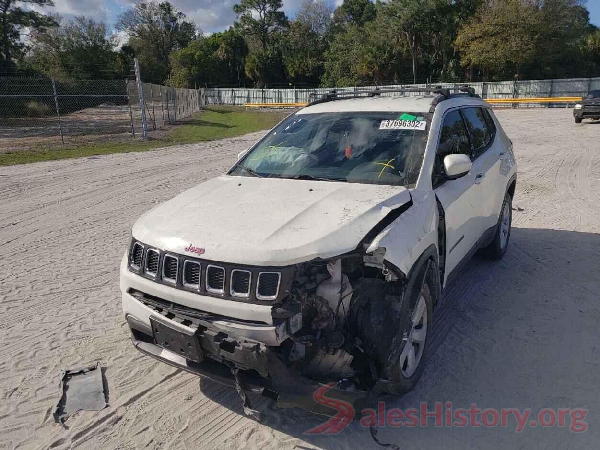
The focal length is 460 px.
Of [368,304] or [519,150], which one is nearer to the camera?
[368,304]

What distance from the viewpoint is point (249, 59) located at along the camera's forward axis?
2444 inches

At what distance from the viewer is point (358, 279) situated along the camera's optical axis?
2940mm

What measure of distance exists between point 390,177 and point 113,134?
65.0 feet

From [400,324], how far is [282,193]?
1.26m

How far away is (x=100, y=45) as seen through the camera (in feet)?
170

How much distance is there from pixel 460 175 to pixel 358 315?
159cm

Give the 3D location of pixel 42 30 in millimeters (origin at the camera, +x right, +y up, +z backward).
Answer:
(-24260, 18313, -43631)

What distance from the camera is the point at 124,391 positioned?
3307 mm

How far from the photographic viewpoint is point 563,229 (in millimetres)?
6737

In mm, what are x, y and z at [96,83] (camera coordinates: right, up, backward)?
(-14647, 10187, -33243)

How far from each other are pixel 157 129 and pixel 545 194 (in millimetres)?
19123

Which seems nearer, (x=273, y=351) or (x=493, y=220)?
(x=273, y=351)

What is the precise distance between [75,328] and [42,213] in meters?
4.59

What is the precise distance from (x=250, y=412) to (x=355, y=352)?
737 millimetres

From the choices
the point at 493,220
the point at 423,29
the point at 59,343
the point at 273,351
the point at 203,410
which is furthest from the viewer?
the point at 423,29

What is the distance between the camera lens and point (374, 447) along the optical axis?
2787mm

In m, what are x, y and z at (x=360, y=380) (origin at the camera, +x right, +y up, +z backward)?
(0.35, -0.90, -2.68)

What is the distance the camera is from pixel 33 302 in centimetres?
459

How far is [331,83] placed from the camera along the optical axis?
187ft

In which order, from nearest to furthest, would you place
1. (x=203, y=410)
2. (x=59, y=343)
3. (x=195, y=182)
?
(x=203, y=410) → (x=59, y=343) → (x=195, y=182)

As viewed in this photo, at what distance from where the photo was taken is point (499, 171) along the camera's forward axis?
511 cm

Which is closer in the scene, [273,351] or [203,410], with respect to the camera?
[273,351]
